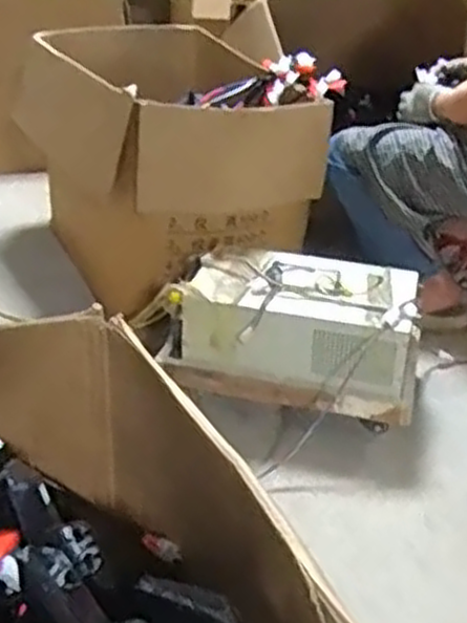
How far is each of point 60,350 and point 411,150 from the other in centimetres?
105.5

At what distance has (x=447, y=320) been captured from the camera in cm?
170.1

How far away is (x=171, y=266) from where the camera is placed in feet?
5.311

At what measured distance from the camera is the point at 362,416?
53.28 inches

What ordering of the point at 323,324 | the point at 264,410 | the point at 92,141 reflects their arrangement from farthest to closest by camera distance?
the point at 92,141 > the point at 264,410 > the point at 323,324

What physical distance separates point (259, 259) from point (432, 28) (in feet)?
3.656

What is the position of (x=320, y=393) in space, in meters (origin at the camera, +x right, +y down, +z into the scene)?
(0.150, 0.140, 1.378)

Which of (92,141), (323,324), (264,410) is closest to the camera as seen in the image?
(323,324)

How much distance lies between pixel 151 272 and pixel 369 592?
0.748 meters

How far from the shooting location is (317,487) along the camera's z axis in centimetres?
130.7

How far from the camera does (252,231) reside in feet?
5.386

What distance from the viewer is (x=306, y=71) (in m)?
1.712

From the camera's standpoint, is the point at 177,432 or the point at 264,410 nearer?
the point at 177,432

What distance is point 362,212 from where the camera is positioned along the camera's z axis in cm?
163.2

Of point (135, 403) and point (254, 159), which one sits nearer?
point (135, 403)

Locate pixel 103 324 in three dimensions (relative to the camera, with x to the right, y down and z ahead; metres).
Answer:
(-0.126, 0.012, 0.784)

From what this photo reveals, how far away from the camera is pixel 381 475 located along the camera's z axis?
1342 mm

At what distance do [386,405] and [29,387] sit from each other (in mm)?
724

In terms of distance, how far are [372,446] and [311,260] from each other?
349 millimetres

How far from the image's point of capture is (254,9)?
6.180 ft

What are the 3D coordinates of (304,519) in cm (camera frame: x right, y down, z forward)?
(11.2, 32.2, 127.2)

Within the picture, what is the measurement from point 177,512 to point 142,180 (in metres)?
0.804

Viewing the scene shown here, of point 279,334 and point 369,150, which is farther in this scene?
point 369,150
